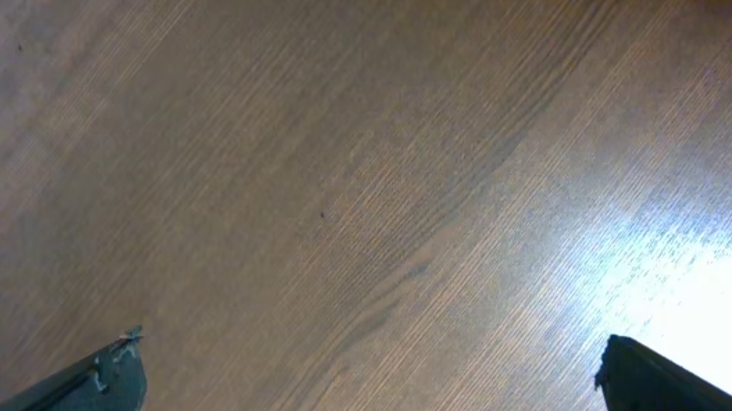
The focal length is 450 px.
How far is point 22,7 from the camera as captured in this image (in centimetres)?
36.1

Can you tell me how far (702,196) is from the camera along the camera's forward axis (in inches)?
13.15

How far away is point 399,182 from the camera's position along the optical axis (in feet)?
1.117

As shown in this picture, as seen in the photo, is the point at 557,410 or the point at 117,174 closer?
the point at 557,410

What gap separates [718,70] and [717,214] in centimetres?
11.1

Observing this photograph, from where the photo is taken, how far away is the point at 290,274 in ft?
1.103

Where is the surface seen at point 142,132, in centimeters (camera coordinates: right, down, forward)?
(-17.6, -5.7, 34.9)

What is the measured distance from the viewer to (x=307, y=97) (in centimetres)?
34.9

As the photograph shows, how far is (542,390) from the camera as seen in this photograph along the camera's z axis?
0.324 metres

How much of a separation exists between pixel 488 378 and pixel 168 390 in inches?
9.22

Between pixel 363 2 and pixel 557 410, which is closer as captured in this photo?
pixel 557 410

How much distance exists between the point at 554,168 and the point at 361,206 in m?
0.147

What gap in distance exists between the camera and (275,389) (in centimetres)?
32.9

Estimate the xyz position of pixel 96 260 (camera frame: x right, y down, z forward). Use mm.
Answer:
(-207, 42, 341)

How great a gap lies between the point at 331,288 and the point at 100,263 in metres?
0.178

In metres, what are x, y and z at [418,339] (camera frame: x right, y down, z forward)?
(0.038, 0.097, 0.330)

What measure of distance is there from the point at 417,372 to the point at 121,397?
0.268 m

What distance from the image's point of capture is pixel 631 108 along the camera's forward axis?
0.341m

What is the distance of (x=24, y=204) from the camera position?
0.347m

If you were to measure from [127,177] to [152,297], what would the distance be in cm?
9.6
